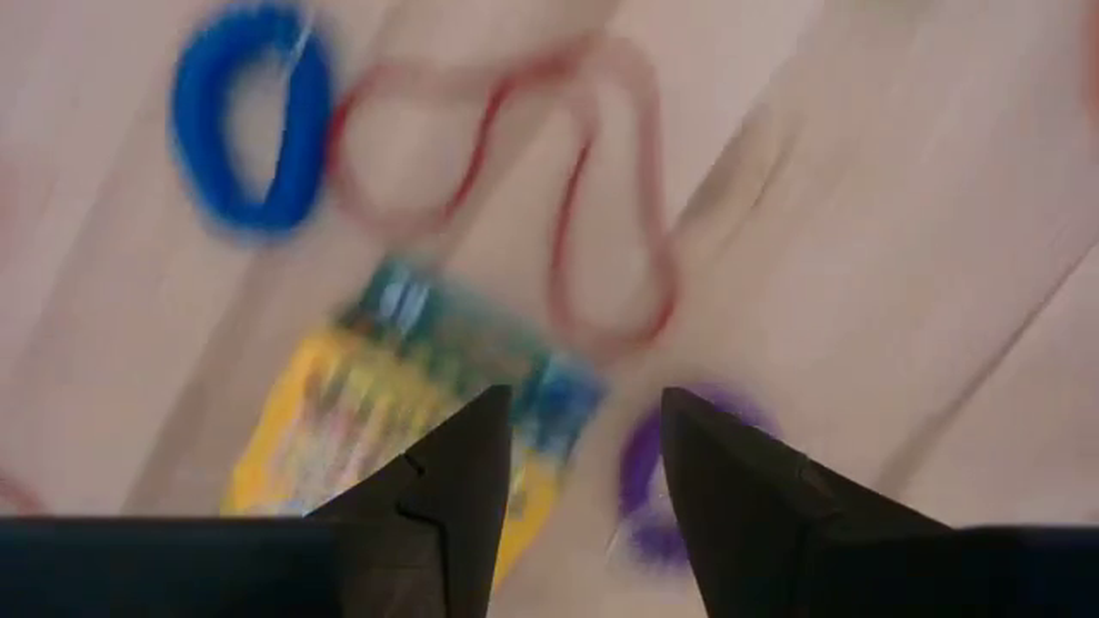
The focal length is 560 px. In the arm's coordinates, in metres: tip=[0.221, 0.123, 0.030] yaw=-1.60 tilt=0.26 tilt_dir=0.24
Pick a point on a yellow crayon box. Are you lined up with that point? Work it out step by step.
Yellow crayon box: at (387, 412)
Going straight down, the gripper lands at: (594, 364)
Gap right in the image: about -0.049 m
Gap up in the image: about -0.007 m
Image right, in the arm's axes = (cos(yaw), sin(yaw)) = (cos(-1.60), sin(-1.60)) = (-0.029, -1.000)
Image up, in the arm's axes = (-sin(yaw), cos(yaw)) = (1.000, -0.029)
Move = gap right * image right + gap up * image up = -0.049 * (-0.029, -1.000) + (-0.007) * (1.000, -0.029) = (-0.006, 0.049) m
New position = tip + move = (0.221, 0.123) + (-0.006, 0.049) = (0.215, 0.172) m
Length of the move = sqrt((-0.006)^2 + 0.049^2) = 0.049 m
Lined up (within 0.02 m)? 0.049 >= 0.02, so no
